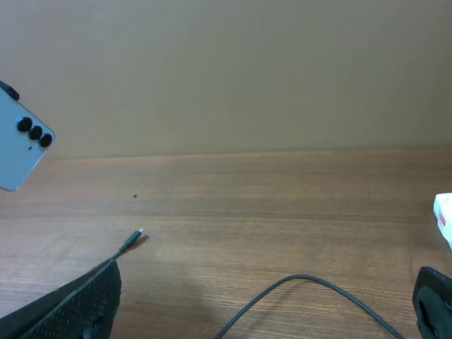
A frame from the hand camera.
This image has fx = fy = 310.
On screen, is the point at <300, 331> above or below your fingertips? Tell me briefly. The point at <300, 331> appears below the fingertips in the image.
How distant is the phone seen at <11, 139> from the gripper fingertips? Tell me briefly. Around 286 mm to the phone seen at <11, 139>.
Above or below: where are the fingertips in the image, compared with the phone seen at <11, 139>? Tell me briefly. The fingertips appear below the phone seen at <11, 139> in the image.
